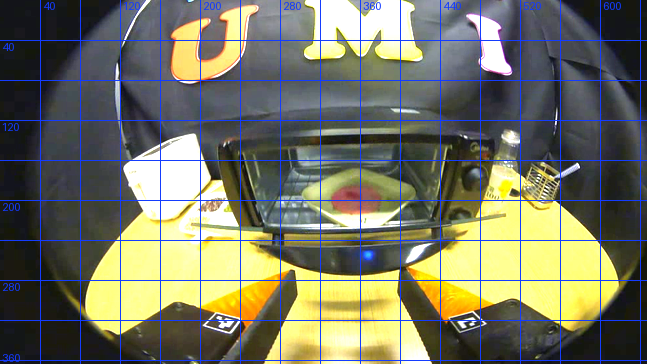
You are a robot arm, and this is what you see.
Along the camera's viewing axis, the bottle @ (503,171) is 25.3 cm out.
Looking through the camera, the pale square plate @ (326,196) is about 30.8 cm away.
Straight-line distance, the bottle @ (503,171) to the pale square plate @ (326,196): 29.7 cm.
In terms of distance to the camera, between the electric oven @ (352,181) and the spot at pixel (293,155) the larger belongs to the spot at pixel (293,155).
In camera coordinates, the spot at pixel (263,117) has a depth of 51.4 cm.
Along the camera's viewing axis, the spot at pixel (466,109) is 48.3 cm out.
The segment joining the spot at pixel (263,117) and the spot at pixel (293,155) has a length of 18.7 cm.
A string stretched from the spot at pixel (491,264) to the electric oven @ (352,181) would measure 26.7 cm.
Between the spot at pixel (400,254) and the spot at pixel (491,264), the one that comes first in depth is the spot at pixel (400,254).
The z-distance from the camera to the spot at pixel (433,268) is 22.9 cm.
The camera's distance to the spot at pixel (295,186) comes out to 36.9 cm.
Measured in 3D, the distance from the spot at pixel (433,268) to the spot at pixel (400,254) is 15.3 cm.
